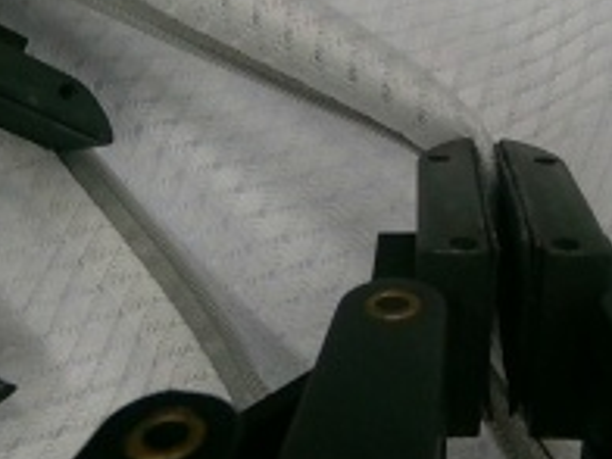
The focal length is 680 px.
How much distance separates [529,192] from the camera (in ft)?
0.282

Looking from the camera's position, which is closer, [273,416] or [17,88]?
[273,416]

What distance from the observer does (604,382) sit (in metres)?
0.067

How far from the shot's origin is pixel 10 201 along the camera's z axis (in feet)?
0.461

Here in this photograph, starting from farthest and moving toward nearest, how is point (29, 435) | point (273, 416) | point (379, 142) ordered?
1. point (379, 142)
2. point (29, 435)
3. point (273, 416)

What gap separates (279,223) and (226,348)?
2.7 centimetres

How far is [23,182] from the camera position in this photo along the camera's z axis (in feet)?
0.469

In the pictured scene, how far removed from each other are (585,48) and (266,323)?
3.79 inches

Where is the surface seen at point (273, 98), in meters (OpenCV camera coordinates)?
(-0.007, -0.028, 0.146)

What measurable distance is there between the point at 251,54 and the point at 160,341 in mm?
55

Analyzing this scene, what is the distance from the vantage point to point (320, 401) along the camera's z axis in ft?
0.190

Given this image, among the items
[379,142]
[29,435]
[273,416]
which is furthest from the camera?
[379,142]

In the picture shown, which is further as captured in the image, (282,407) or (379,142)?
(379,142)

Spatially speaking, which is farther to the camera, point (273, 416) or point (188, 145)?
point (188, 145)

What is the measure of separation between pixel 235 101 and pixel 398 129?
0.040m

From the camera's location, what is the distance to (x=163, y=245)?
0.134 meters

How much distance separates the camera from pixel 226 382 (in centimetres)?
11.7

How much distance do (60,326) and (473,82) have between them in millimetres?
101

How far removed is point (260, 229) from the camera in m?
0.134

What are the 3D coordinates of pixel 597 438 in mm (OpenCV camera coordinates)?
(31, 22, 69)

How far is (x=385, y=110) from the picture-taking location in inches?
4.76

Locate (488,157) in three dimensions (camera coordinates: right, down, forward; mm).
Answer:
(29, -11, 105)

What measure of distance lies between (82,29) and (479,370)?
12.0 centimetres
